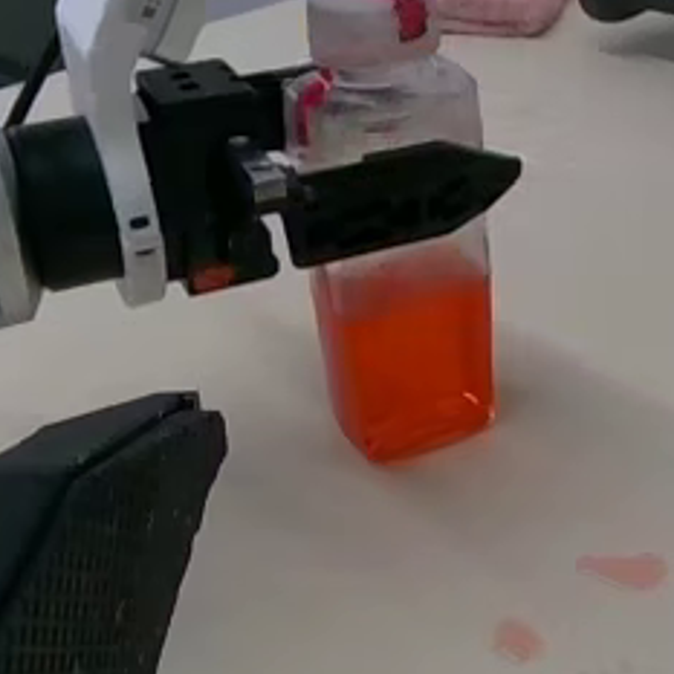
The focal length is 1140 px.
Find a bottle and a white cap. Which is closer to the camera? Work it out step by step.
Bottle: pixel (403, 313), depth ≈ 37.9 cm
White cap: pixel (371, 18), depth ≈ 33.6 cm
Comparison: 33.6 < 37.9
Closer to the camera: white cap
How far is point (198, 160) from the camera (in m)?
0.310
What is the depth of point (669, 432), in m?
0.407
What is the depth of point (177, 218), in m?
0.310
